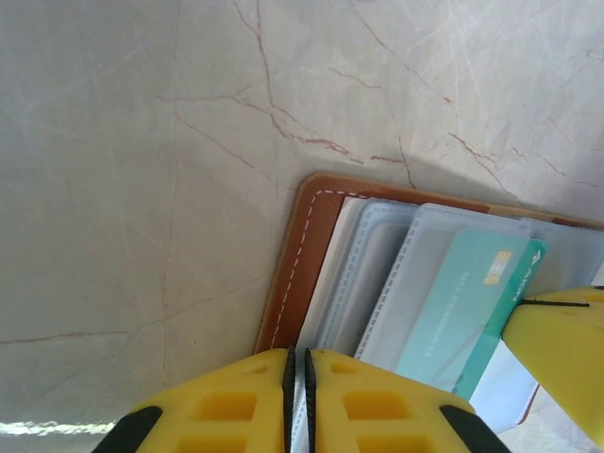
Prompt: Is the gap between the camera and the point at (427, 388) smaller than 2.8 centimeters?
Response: no

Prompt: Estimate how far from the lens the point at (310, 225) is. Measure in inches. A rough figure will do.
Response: roughly 3 inches

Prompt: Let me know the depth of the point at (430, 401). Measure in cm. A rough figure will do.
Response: roughly 6 centimeters

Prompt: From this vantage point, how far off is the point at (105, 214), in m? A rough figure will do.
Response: roughly 0.06 meters

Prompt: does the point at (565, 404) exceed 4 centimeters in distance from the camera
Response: yes

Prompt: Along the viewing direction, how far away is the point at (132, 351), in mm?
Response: roughly 74 millimeters

